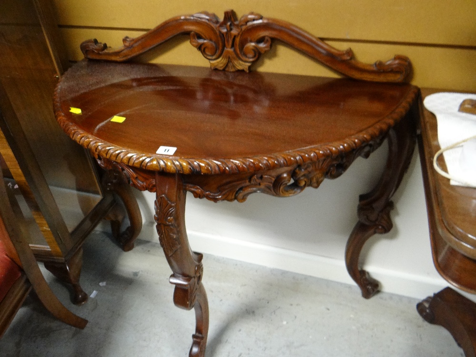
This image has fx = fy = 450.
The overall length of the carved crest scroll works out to 0.897 metres.
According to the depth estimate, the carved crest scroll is 1.244 metres from the camera.
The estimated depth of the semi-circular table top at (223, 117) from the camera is 1.063 metres.
